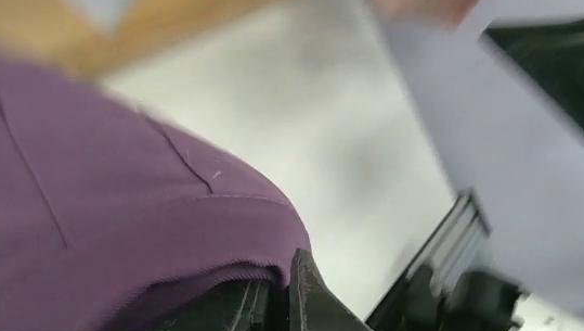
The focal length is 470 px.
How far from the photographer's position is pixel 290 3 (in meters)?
0.637

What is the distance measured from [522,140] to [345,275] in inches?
15.31

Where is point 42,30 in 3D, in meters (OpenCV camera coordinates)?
(-0.207, -0.111, 0.400)

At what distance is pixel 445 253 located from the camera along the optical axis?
2.411ft

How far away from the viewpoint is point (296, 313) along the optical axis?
88mm

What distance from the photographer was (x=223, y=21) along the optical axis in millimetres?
492

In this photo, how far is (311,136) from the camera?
1.957 feet

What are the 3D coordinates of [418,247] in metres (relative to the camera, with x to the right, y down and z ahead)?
(0.190, 0.124, 0.694)

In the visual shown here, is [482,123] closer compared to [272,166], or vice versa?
[272,166]

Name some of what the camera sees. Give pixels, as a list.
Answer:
- skirt (29,199)

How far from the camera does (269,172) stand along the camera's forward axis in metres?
0.533

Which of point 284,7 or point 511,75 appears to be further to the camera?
point 511,75

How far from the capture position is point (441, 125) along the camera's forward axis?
81.3cm

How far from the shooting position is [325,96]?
635 millimetres

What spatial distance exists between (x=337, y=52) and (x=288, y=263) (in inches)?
23.17

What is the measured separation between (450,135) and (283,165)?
0.389 metres

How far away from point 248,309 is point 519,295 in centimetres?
53.4

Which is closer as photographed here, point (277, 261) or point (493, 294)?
point (277, 261)
